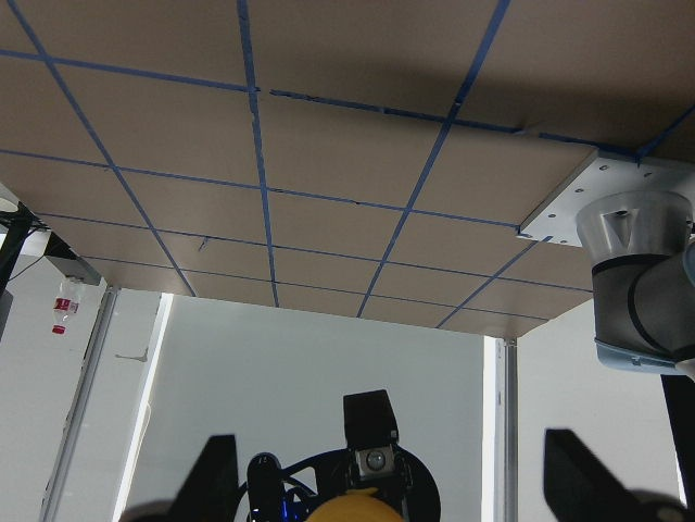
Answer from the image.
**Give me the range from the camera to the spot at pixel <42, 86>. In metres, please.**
0.633 metres

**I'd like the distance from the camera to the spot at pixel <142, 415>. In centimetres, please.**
244.2 centimetres

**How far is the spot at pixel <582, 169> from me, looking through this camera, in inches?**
26.1 inches

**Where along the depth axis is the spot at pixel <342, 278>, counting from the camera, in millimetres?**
1186 millimetres

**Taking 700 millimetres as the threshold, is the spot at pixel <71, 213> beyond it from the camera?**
yes

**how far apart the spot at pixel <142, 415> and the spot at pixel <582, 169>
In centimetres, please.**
237.2 centimetres

